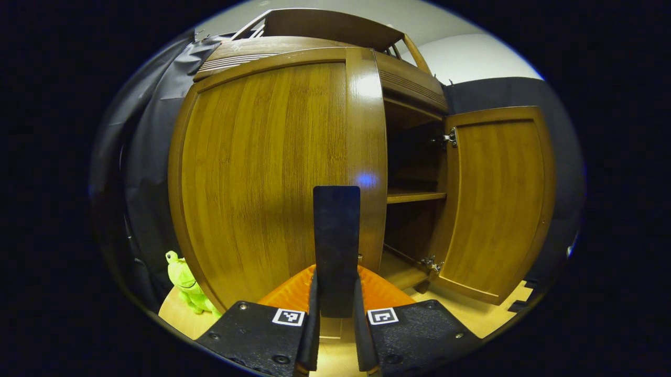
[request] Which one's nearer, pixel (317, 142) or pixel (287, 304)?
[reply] Pixel (287, 304)
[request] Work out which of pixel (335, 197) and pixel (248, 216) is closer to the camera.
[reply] Pixel (335, 197)
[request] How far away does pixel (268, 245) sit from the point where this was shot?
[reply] About 5.1 inches
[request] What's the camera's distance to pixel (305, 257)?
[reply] About 5.4 inches
